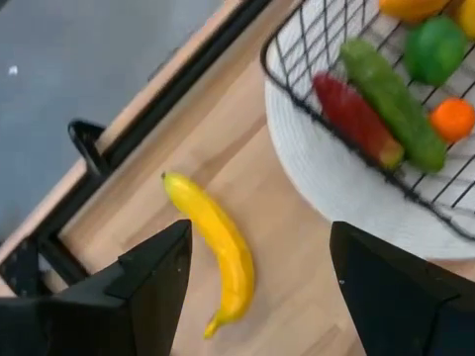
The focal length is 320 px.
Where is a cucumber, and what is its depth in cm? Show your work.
Location: (393, 97)
Opposite edges: (347, 40), (440, 169)
Size in pixels = √((440 − 347)² + (169 − 40)²) = 159 px
True size ≈ 16.3 cm
Distance = focal length × true size ÷ size in pixels = 320 × 16.3 ÷ 159 = 32.8 cm
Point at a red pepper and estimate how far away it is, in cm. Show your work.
Location: (354, 118)
Opposite edges: (314, 80), (400, 161)
Size in pixels = √((400 − 314)² + (161 − 80)²) = 118 px
True size ≈ 12.5 cm
Distance = focal length × true size ÷ size in pixels = 320 × 12.5 ÷ 118 = 33.9 cm
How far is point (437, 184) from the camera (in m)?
0.344
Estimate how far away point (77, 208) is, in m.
0.394
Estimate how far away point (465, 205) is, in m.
0.339
